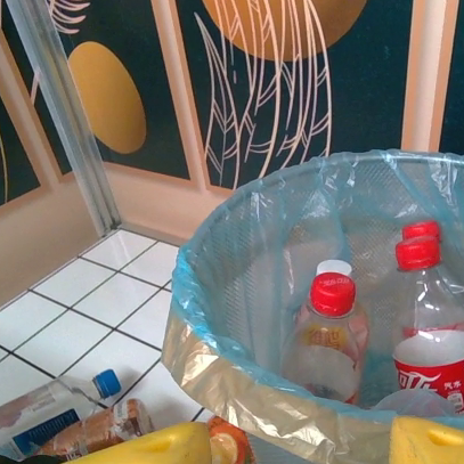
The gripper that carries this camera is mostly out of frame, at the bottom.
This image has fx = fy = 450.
To grab the red cap seen at (x=332, y=289), do I steer left or right?
=> right
You're trying to reach the red-capped bottle seen at (x=437, y=355). Move left or right?
=> right
What's the approach distance from the fingertips to the red cap seen at (x=332, y=289)? Answer in millimeters. Digits only.
=> 194
how far till the fingertips are even with the red-capped bottle seen at (x=437, y=355)
Answer in millimeters. Digits only.
=> 191
